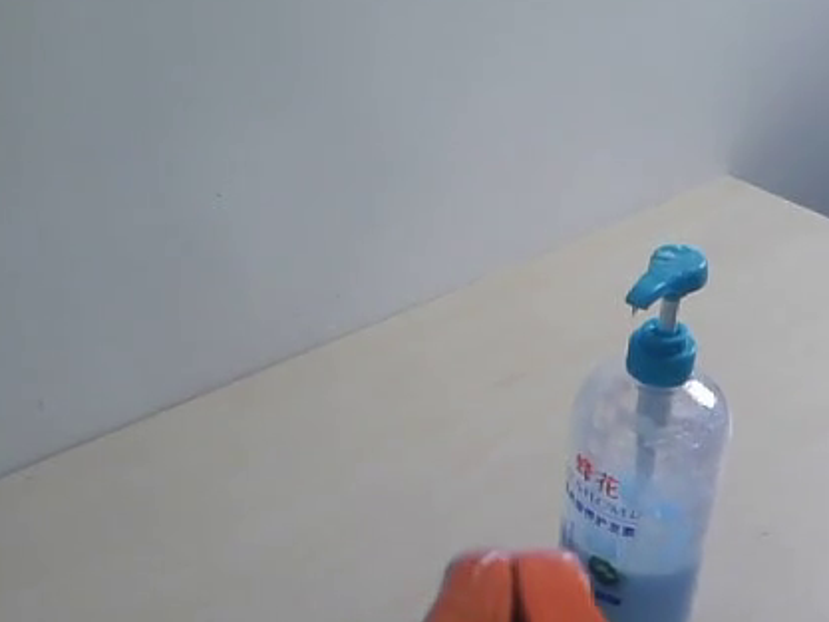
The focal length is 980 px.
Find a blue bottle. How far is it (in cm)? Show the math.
Position in the image: (649, 416)
Opposite edges: (572, 435), (719, 468)
Apparent size = √((719 - 572)² + (468 - 435)²) = 151 px
Real size ≈ 7.8 cm
Distance from the camera = focal length × real size / apparent size = 980 × 7.8 / 151 = 50.6 cm
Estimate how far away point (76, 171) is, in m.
0.637
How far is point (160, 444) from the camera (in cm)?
73.5
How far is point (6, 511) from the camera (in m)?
0.676
